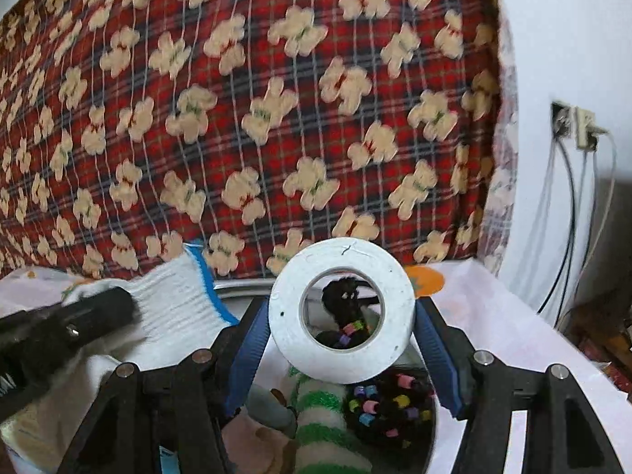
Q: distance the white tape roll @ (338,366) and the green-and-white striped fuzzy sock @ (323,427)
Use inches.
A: 2.0 inches.
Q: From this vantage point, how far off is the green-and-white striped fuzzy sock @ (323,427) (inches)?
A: 4.8 inches.
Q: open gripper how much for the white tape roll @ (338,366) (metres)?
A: 0.061 metres.
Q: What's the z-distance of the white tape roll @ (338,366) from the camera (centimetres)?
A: 10.7 centimetres.
